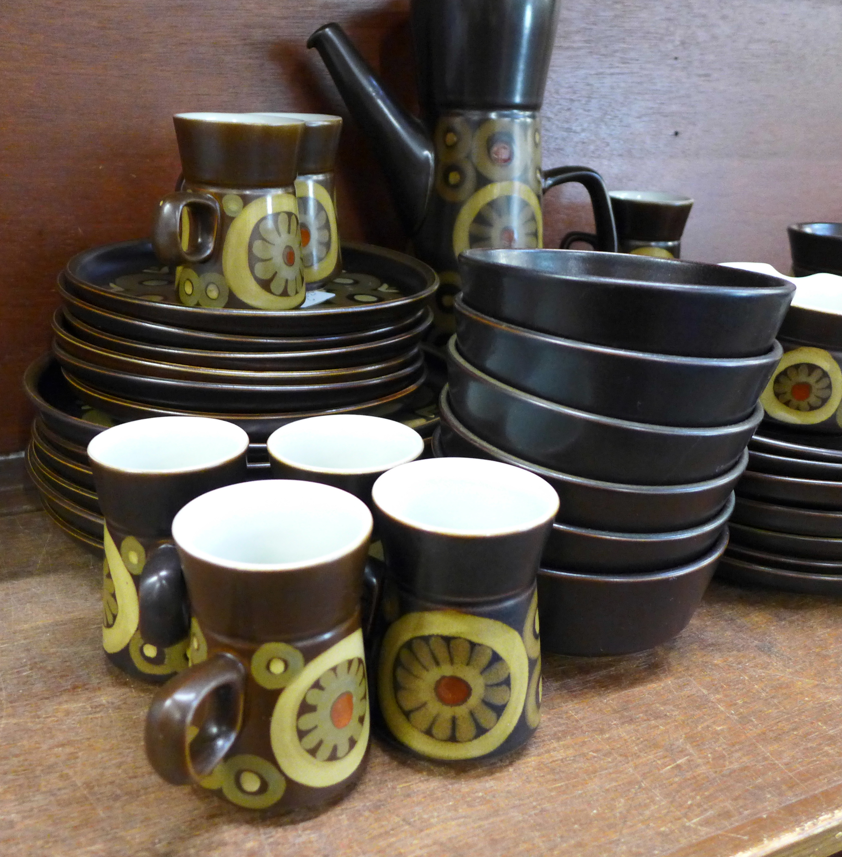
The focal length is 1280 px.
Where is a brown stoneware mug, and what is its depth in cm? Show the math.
Location: (269, 649)
Opposite edges: (256, 808), (282, 481)
Span in the image = sqrt((282 - 256)^2 + (808 - 481)^2) = 328 px
Real span ≈ 12.9 cm
Depth = focal length * real span / span in the image = 1280 * 12.9 / 328 = 50.3 cm
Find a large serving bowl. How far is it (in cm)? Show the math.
Location: (629, 301)
Opposite edges: (462, 280), (783, 316)
Span in the image = sqrt((783 - 462)^2 + (316 - 280)^2) = 323 px
Real span ≈ 13.6 cm
Depth = focal length * real span / span in the image = 1280 * 13.6 / 323 = 53.9 cm
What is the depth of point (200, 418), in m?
0.61
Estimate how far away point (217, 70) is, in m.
0.72
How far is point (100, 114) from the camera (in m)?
0.70
